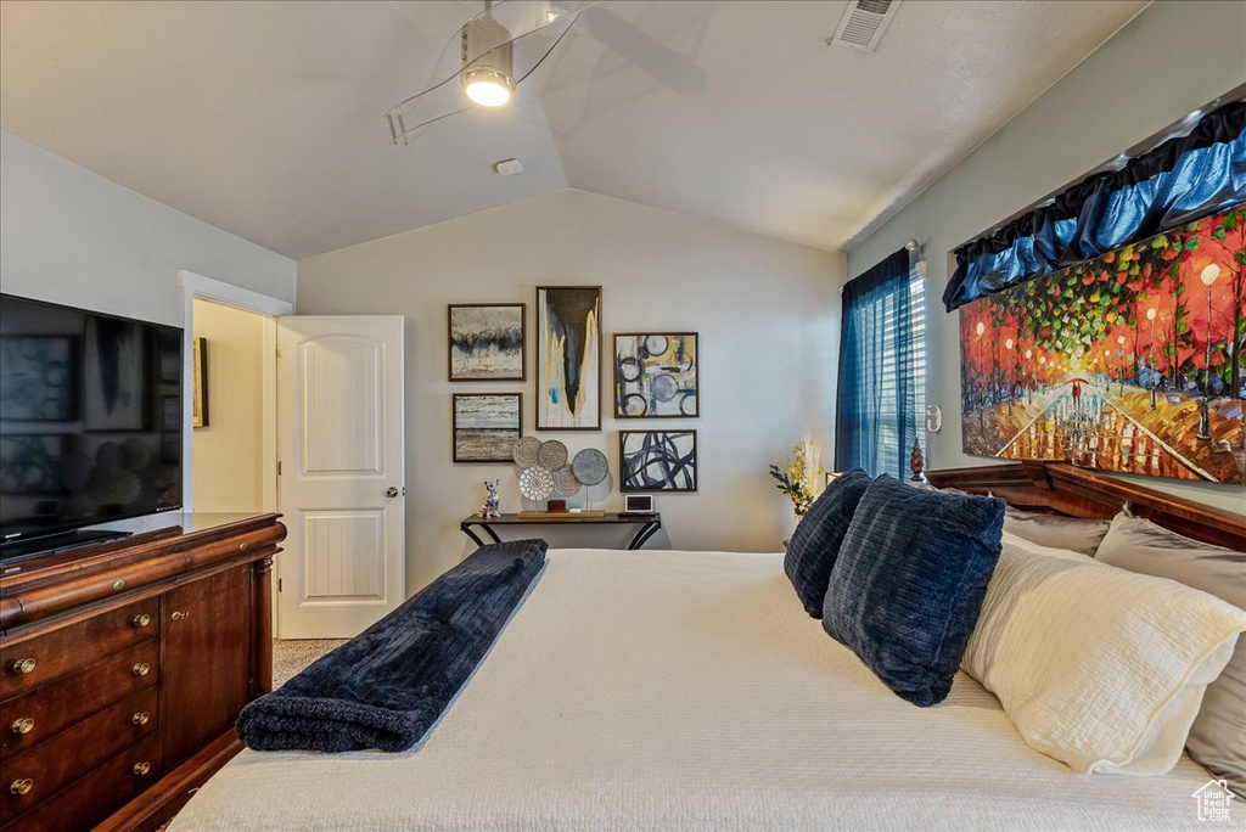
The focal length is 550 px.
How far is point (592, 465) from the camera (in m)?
3.549
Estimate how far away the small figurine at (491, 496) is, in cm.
345.9
